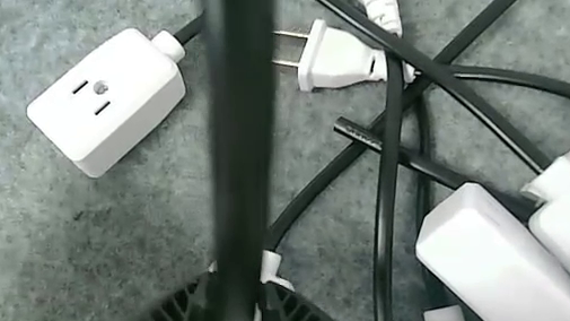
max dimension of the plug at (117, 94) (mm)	55
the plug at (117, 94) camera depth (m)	0.17
